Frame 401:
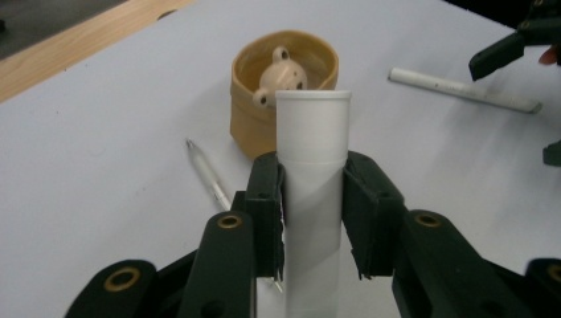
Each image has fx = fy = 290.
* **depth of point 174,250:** 20.5 centimetres
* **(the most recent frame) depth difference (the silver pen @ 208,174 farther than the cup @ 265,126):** 3.6 centimetres
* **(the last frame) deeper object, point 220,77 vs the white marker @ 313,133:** point 220,77
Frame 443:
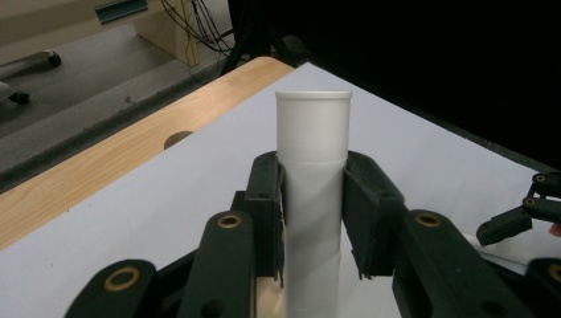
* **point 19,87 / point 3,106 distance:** 15.9 centimetres
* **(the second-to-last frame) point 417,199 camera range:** 23.1 centimetres
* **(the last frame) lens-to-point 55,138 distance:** 120.9 centimetres
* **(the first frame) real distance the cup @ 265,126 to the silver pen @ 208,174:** 6.9 centimetres
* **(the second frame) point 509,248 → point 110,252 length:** 38.2 centimetres
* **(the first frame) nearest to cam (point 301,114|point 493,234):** point 301,114
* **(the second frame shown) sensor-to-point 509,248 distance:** 27.7 centimetres
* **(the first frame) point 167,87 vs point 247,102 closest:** point 247,102
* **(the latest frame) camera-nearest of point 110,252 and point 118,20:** point 110,252
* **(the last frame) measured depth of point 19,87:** 143.0 centimetres
